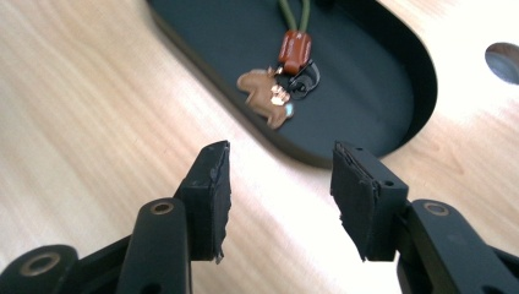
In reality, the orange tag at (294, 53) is twenty-five millimetres wide.
